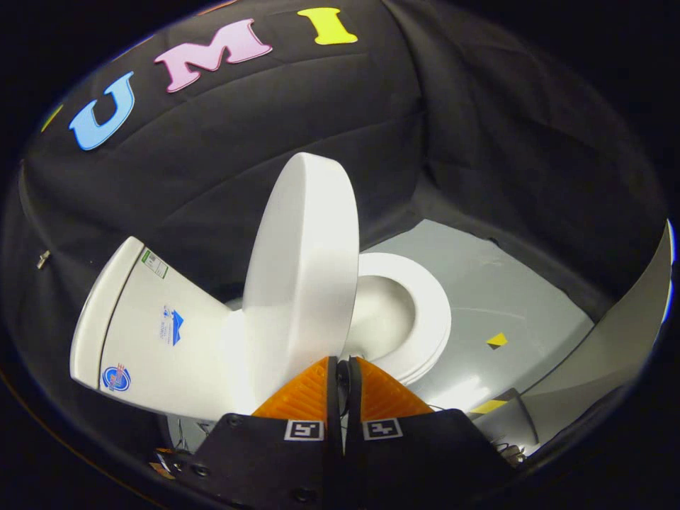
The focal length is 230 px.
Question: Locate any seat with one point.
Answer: (430, 312)

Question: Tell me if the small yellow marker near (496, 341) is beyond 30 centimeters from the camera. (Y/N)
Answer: Y.

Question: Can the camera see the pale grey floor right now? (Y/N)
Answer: Y.

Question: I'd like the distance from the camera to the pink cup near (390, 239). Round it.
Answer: No pink cup in this image.

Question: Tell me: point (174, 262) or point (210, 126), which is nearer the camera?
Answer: Point (210, 126).

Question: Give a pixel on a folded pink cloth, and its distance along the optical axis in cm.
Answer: Not in the image.

